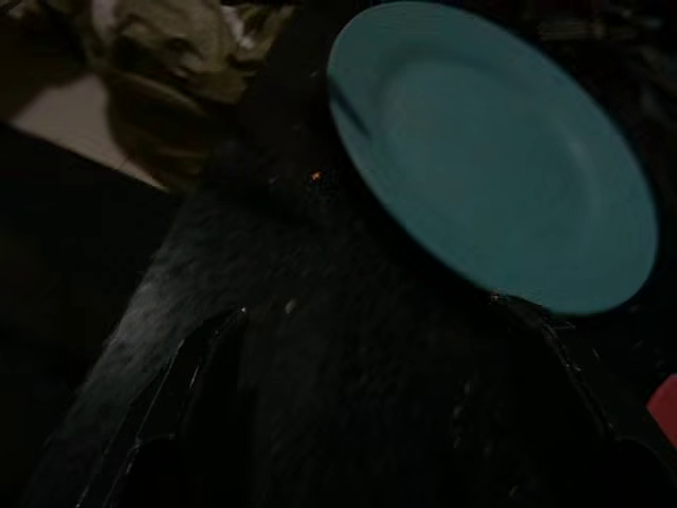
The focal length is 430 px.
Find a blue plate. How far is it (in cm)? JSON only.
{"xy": [498, 159], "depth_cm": 22.9}
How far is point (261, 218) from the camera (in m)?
0.163
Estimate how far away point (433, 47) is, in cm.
24.2
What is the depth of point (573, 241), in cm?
21.9
